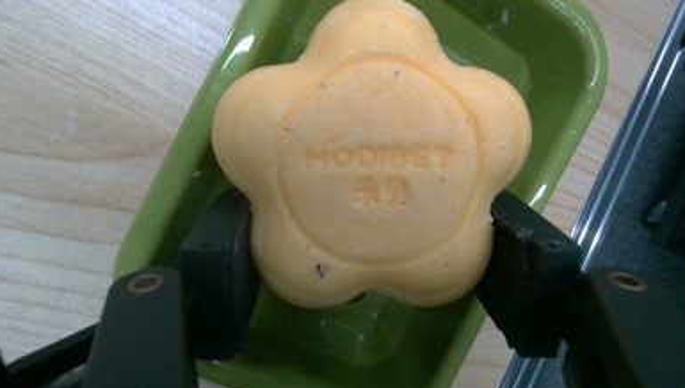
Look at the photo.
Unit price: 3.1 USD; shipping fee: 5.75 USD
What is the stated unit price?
The stated unit price is 3.1 USD.
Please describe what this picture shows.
A dark gripper is positioned around an orange, flower-shaped bar with embossed lettering, above a green dish on a light wooden surface.
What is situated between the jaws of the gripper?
An orange, flower-shaped bar
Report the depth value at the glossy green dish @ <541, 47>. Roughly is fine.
11cm
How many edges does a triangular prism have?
Nine edges
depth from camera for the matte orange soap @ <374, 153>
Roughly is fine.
7cm
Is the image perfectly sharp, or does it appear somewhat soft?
The image appears somewhat soft, with fine details slightly blurred.
